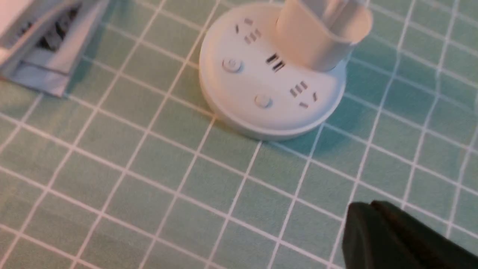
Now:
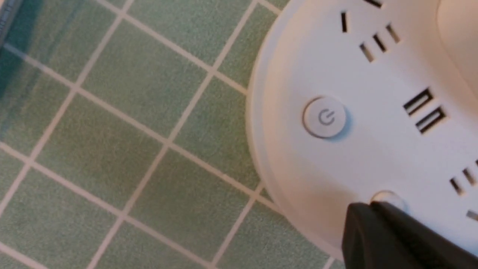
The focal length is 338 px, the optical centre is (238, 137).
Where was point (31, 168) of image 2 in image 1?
[97, 111]
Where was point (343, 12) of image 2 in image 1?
[236, 25]
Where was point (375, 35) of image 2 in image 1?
[251, 33]
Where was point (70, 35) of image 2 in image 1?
[115, 50]
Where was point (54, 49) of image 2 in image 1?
[108, 56]
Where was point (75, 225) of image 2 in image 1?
[123, 138]
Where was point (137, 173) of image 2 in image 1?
[153, 110]
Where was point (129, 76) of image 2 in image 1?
[145, 66]
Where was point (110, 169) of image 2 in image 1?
[139, 109]
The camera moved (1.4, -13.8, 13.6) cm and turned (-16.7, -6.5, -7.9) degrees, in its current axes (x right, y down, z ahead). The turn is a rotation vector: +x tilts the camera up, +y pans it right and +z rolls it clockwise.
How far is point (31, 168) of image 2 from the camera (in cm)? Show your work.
In image 1: (97, 111)
Lens distortion: small
Corrected for the turn = (97, 111) rotated by (16.7, 6.5, 7.9) degrees = (144, -8)
Disparity in y = -8 - 168 = -176 px
Pixels from centre = -8 - 137 = -145 px
Depth = (focal length × move down - pixels from centre × move ahead) / disparity = (338 × (-13.8) - (-145) × 13.6) / (-176) = (-4664.4 - (-1972)) / (-176) = -2692.4 / (-176) = 15.3 cm
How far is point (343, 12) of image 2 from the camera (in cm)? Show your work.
In image 1: (236, 25)
Lens distortion: small
Corrected for the turn = (236, 25) rotated by (16.7, 6.5, 7.9) degrees = (303, -98)
Disparity in y = -98 - 12 = -110 px
Pixels from centre = -98 - 137 = -235 px
Depth = (focal length × move down - pixels from centre × move ahead) / disparity = (338 × (-13.8) - (-235) × 13.6) / (-110) = (-4664.4 - (-3196)) / (-110) = -1468.4 / (-110) = 13.3 cm
